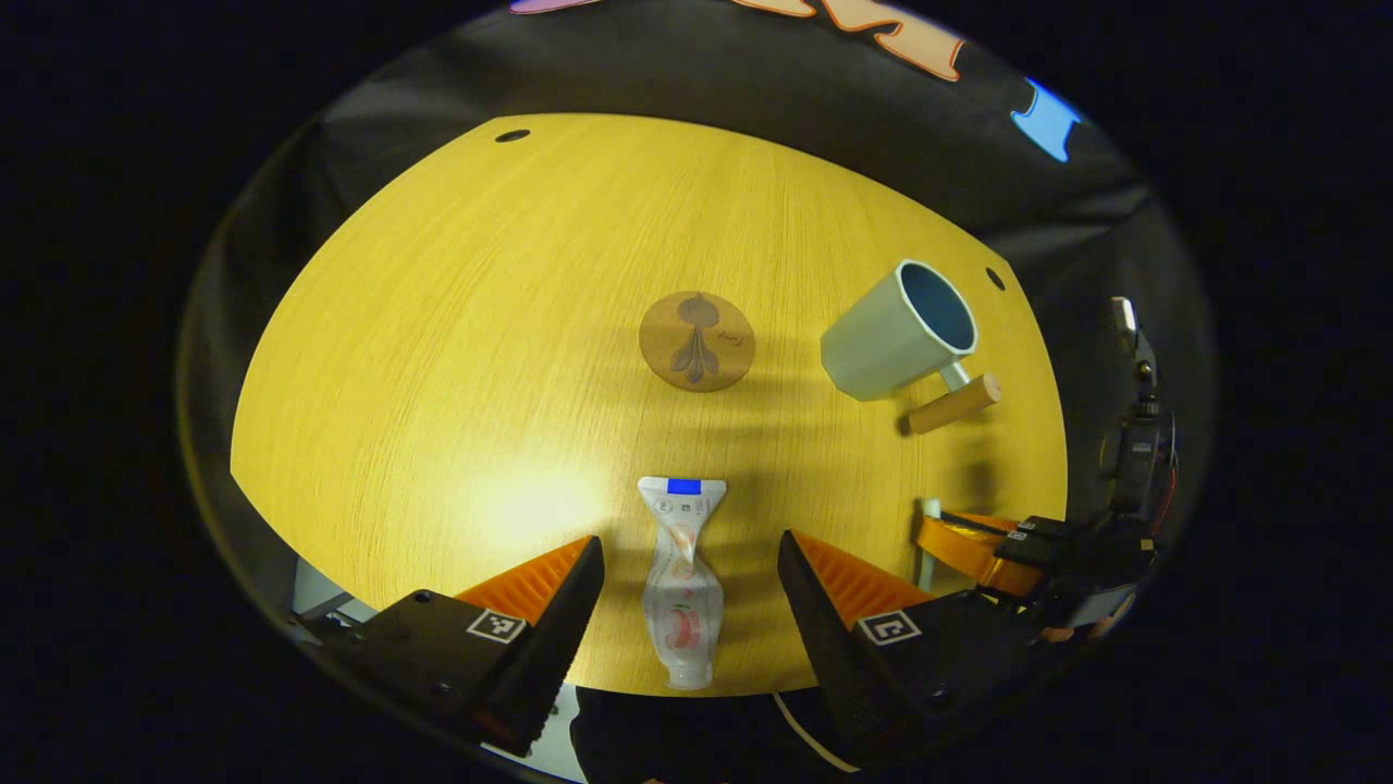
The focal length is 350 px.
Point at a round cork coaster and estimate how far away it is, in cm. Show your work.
Pixel: (693, 330)
Edges: (639, 341), (754, 341)
Span in the image = 754 - 639 = 115 px
Actual span: about 8.2 cm
Depth = focal length * actual span / span in the image = 350 * 8.2 / 115 = 25.0 cm
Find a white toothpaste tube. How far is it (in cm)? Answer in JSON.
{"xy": [683, 597], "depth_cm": 15.5}
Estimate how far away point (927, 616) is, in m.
0.063
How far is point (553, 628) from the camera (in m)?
0.076
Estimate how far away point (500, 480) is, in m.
0.179
